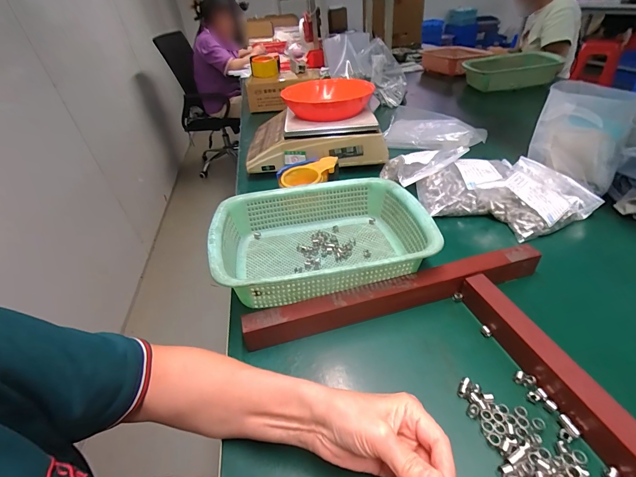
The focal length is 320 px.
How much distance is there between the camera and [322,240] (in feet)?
1.753

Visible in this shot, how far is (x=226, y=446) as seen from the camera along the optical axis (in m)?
0.296

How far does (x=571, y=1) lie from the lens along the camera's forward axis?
124.6 cm

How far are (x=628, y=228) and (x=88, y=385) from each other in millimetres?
745

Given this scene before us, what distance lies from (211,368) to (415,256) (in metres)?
0.254

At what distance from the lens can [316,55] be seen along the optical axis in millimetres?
1761

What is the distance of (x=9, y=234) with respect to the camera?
2.046m

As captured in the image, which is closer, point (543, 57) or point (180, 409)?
point (180, 409)

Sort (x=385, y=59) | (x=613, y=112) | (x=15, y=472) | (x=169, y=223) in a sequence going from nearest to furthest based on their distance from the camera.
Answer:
(x=15, y=472)
(x=613, y=112)
(x=385, y=59)
(x=169, y=223)

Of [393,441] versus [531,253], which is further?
[531,253]

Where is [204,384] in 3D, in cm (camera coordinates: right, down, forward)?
(-10.6, 13.7, 29.7)

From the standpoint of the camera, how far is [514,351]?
35.3 centimetres

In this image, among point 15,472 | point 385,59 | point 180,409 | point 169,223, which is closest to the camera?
point 15,472

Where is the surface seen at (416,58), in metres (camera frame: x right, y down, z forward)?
(0.519, -0.946, 1.676)

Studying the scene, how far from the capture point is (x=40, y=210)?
81.61 inches

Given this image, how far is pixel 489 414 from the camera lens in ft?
0.983

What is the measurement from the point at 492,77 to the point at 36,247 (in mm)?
2746

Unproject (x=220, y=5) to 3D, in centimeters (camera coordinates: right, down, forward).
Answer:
(-57.6, -138.0, 188.7)

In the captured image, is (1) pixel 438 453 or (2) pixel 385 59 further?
(2) pixel 385 59

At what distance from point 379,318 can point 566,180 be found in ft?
1.400

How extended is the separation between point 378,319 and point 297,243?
0.191m

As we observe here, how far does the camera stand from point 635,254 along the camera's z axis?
1.568ft

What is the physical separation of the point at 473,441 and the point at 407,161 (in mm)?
502
